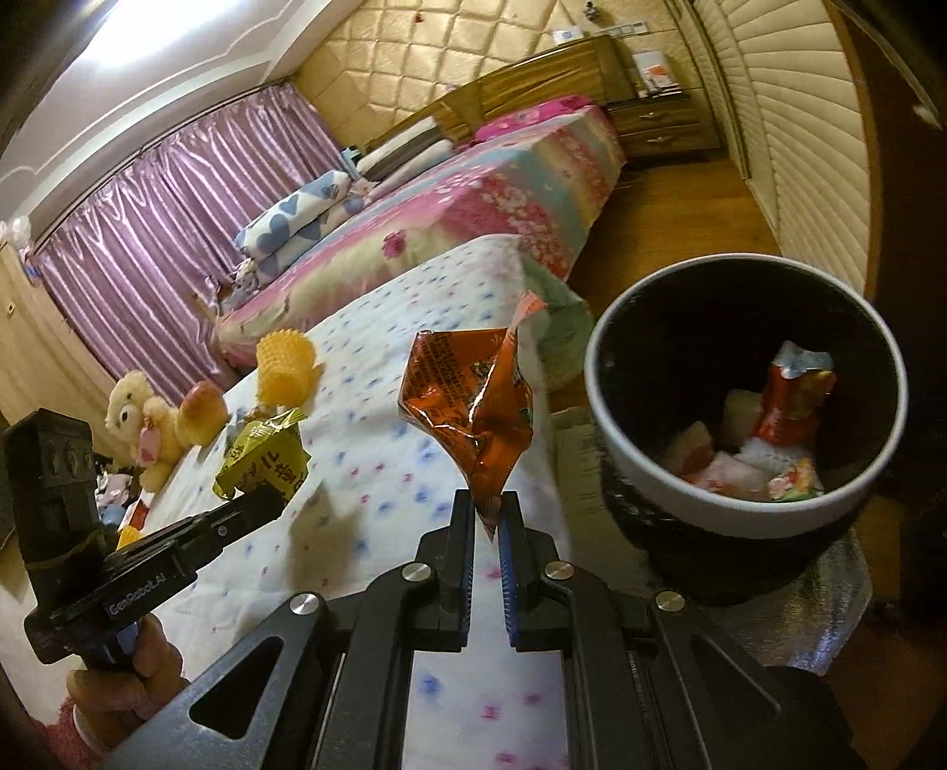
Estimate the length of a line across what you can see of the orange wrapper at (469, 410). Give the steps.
Real size ≈ 4.2 cm
Endpoints: (399, 403), (531, 417)
Apparent size = √((531 − 399)² + (417 − 403)²) = 133 px
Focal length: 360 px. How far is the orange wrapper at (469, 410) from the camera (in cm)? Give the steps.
Distance from the camera = focal length × real size ÷ apparent size = 360 × 4.2 ÷ 133 = 11.4 cm
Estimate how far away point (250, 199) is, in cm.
187.9
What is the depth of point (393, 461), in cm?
18.8
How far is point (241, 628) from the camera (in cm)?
14.9
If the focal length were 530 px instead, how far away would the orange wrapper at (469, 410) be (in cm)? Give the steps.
Distance from the camera = focal length × real size ÷ apparent size = 530 × 4.2 ÷ 133 = 16.7 cm
